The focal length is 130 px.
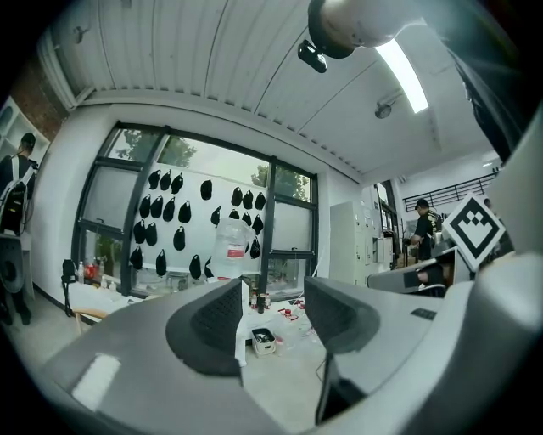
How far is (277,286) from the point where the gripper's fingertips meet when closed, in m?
1.926

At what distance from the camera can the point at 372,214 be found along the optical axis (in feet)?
6.185

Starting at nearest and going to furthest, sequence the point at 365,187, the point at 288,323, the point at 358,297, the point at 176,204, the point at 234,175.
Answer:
the point at 358,297 < the point at 288,323 < the point at 176,204 < the point at 234,175 < the point at 365,187

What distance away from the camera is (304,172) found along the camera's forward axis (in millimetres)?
2326

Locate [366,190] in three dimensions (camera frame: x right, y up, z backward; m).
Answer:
(2.441, 0.685, -2.929)

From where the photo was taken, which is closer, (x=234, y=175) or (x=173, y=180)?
(x=173, y=180)

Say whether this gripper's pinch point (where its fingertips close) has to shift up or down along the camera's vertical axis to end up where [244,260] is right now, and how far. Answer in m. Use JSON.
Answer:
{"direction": "down", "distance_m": 0.511}

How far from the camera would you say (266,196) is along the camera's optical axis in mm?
1835

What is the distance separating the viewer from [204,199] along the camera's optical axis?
147.3 cm

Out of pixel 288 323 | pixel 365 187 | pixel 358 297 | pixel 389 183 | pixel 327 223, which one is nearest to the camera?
pixel 358 297

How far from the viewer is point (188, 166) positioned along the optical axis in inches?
56.83

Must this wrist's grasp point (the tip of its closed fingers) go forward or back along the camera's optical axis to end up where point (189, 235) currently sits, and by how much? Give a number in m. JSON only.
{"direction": "forward", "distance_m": 1.220}

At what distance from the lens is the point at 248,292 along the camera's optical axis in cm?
92.2

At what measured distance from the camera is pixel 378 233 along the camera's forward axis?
1939 millimetres

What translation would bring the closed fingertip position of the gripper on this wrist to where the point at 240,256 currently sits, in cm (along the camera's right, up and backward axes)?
(-27.6, -26.7, -88.2)

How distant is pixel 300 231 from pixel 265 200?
75.4cm

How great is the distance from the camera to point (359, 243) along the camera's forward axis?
60.25 inches

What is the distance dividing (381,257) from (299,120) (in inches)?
101.68

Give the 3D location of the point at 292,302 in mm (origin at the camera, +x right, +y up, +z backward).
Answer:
(263, -1226, -1609)

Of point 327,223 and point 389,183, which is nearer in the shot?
point 327,223

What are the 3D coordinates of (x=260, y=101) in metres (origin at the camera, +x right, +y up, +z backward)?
(-0.178, 1.497, -1.330)

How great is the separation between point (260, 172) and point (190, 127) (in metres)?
1.226

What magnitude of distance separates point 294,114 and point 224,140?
1088 millimetres

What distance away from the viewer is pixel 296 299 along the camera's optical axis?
68.51 inches

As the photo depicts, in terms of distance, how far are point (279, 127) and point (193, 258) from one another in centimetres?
213.5

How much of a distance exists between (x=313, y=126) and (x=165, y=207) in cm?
229.0

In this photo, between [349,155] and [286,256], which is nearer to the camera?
[286,256]
